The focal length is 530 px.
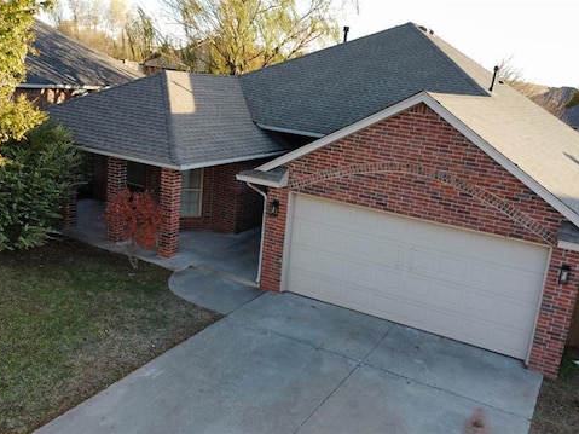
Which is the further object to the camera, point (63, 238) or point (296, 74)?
point (296, 74)

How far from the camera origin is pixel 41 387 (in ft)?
23.3

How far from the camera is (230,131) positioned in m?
13.3

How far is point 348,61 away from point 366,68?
2.68 feet

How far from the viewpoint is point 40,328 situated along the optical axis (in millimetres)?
8569

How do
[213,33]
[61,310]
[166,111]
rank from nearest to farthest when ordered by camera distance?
[61,310] → [166,111] → [213,33]

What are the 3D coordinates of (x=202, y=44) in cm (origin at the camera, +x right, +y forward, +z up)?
(-430, 2668, 857)

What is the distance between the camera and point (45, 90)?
1729cm

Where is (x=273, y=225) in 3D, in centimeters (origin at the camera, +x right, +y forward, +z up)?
(-30, 1050, -17)

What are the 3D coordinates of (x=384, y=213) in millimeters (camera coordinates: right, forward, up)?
(1689, 9378, 64)

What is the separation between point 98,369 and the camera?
7.62 meters

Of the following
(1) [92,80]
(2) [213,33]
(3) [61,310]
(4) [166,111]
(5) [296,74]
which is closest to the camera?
(3) [61,310]

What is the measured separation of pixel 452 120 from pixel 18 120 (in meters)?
6.51

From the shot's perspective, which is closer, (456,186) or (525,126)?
(456,186)

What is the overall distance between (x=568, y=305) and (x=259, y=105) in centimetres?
988

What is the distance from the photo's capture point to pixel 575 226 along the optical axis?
7.75 m

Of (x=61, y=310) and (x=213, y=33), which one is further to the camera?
(x=213, y=33)

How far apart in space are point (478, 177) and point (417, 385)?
332 cm

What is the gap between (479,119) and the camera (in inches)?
378

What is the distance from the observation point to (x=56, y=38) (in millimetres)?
21303

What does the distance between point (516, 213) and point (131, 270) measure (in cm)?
762

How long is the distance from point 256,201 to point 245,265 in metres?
3.22

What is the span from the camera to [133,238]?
1129 centimetres
